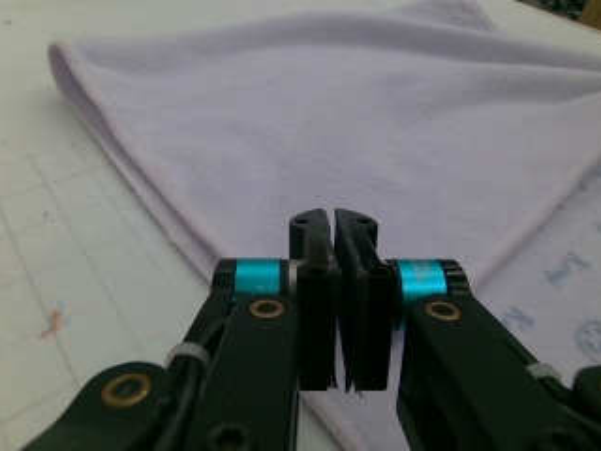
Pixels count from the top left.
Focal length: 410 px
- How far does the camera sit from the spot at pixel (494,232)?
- 19.0 cm
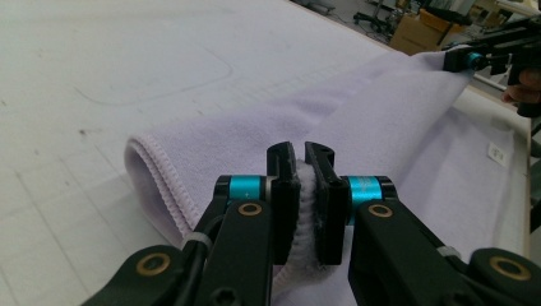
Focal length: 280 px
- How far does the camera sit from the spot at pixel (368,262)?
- 6.7 cm
